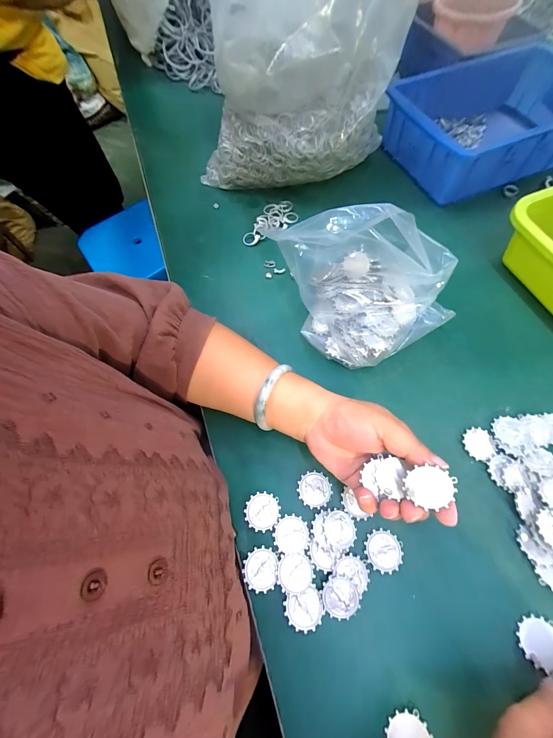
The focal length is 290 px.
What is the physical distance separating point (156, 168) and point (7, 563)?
24.24 inches

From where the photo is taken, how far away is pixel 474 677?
0.753ft

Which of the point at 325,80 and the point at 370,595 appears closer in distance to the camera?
the point at 370,595

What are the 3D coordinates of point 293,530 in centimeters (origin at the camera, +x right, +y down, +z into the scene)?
(1.6, 15.4, 27.7)

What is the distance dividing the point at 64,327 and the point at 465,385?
389 mm

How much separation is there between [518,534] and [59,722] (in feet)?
1.13

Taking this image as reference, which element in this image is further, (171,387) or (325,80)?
(325,80)

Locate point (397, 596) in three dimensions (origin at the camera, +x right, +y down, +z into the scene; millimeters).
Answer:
(106, 199, 254)

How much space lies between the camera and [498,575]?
0.26 metres

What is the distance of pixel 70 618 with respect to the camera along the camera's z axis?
14.5 centimetres

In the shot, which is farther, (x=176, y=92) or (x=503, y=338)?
(x=176, y=92)

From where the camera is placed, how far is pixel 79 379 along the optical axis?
0.631ft

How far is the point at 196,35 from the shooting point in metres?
0.55

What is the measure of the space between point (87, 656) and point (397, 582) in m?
0.24

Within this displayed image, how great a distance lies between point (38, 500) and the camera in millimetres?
152

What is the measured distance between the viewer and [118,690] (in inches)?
5.63

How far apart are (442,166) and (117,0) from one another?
617mm

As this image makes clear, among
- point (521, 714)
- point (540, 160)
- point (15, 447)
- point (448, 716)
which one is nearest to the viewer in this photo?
point (15, 447)

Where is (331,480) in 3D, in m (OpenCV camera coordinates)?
(0.056, 0.113, 0.294)

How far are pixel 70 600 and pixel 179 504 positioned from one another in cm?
7.1

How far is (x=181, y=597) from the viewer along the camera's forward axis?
0.603 ft

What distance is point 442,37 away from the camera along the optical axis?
1.866 ft

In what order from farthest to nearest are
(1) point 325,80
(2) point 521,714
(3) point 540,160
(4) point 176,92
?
(4) point 176,92 > (3) point 540,160 > (1) point 325,80 > (2) point 521,714
